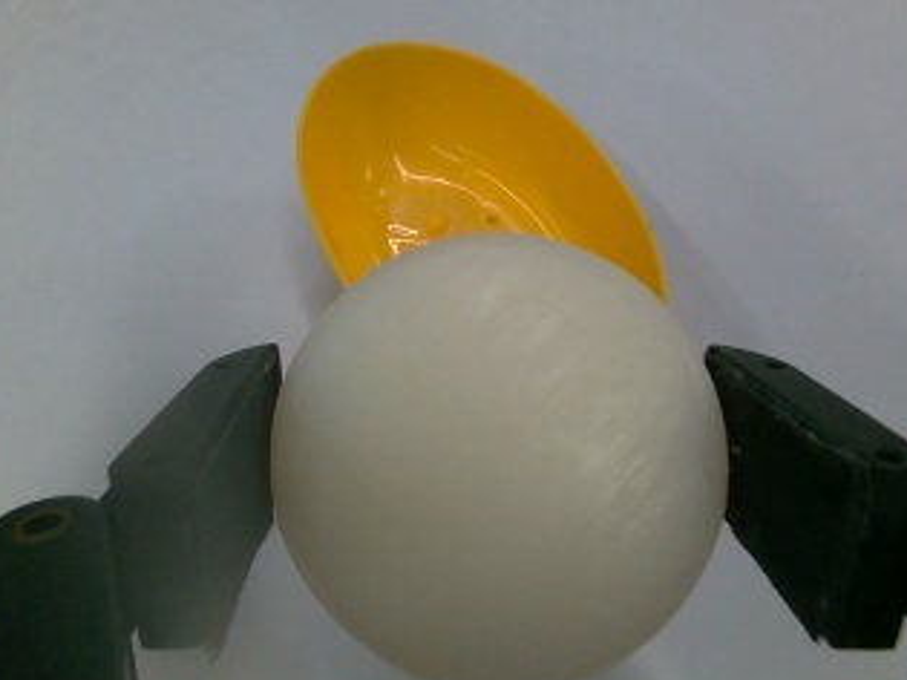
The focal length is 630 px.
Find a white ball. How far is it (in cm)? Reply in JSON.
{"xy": [499, 433], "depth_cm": 7.4}
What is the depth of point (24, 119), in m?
0.258
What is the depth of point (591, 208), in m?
0.175
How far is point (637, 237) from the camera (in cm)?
16.3
